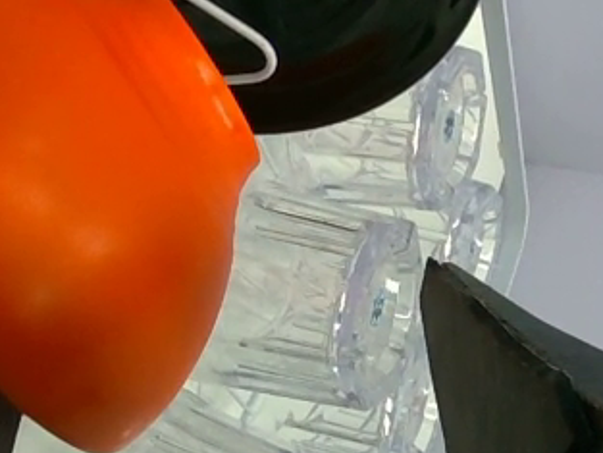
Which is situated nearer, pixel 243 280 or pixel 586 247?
pixel 243 280

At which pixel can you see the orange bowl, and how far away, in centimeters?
[4,164], 9.0 centimeters

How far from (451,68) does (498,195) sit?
0.11m

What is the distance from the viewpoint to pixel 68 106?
3.83 inches

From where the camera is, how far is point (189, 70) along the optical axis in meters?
0.11

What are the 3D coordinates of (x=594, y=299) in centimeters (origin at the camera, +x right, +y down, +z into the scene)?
(30.9, 7.7, 81.1)

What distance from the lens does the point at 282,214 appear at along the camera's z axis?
0.26 metres

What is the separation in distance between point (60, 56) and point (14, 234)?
0.084ft

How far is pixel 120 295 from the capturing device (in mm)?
100

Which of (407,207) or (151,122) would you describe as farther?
(407,207)

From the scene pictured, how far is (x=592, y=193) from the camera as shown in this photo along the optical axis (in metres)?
0.89

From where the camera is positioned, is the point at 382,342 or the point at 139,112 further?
the point at 382,342

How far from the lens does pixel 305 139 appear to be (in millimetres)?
290

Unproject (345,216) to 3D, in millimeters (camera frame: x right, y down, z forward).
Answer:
(15, -3, 252)

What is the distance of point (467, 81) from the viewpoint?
11.41 inches

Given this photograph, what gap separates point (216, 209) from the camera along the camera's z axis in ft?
0.39

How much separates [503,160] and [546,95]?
460 mm
